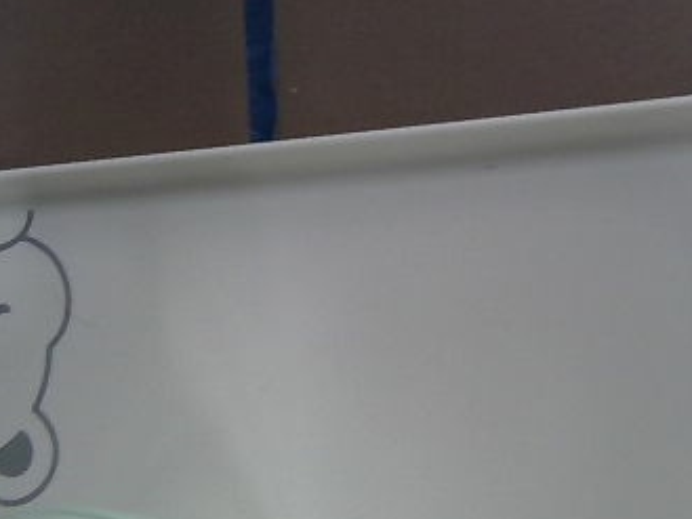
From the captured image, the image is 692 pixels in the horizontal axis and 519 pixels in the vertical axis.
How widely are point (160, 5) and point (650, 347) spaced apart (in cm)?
19.2

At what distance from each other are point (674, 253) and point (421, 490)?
10.0cm

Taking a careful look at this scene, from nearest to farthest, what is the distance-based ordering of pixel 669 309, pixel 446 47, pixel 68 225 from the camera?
pixel 669 309
pixel 446 47
pixel 68 225

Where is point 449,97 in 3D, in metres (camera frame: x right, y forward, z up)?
(0.031, 0.299, 0.049)

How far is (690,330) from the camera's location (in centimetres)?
27.3

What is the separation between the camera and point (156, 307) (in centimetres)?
31.5

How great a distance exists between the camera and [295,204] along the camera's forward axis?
306 millimetres

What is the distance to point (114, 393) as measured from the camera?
316 millimetres

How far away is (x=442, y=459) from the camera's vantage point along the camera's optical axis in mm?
287

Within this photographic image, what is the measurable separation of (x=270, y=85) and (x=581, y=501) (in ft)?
0.52

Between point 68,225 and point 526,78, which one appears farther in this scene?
point 68,225

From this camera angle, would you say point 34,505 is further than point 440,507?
Yes

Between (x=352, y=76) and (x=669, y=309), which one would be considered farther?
(x=352, y=76)

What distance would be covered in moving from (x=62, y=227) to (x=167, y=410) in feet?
0.24

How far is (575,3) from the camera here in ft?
0.96

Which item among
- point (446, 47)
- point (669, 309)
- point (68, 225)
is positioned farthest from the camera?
point (68, 225)

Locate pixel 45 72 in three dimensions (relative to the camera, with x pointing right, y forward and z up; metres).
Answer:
(-0.104, 0.336, 0.065)

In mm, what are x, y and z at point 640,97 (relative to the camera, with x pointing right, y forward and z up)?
(85, 284, 47)

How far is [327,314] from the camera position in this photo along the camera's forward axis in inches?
11.84

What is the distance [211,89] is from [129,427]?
114mm

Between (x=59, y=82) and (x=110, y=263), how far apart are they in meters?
0.07

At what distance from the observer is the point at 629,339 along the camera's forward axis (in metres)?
0.28

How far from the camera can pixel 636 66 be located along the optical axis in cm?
28.5
